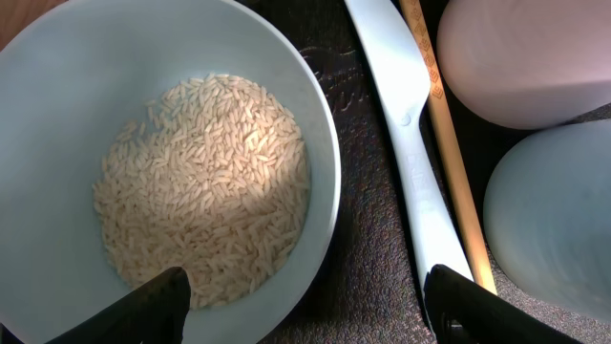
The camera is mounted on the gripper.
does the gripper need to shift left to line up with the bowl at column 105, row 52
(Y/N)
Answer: Y
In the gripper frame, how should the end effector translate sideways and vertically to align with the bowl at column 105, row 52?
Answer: left: 0.075 metres / up: 0.062 metres
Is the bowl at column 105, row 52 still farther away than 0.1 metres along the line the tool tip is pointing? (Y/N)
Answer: N
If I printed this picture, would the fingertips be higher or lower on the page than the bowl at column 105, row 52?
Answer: lower
